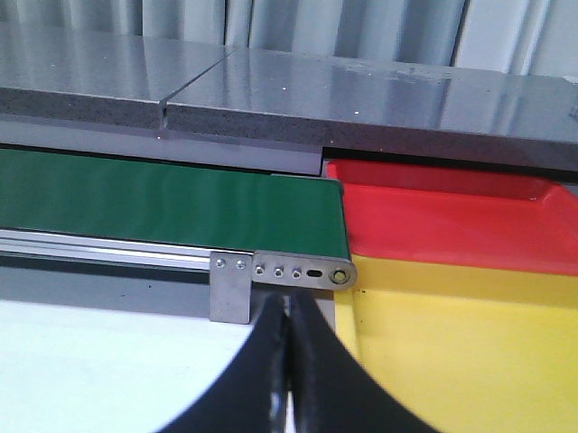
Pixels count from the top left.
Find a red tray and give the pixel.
(452, 217)
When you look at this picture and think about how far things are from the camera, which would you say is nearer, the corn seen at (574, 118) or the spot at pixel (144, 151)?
no corn in this image
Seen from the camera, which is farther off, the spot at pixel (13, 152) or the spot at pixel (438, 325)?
the spot at pixel (13, 152)
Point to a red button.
red button not found
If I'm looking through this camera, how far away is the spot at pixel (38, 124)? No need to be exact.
633 millimetres
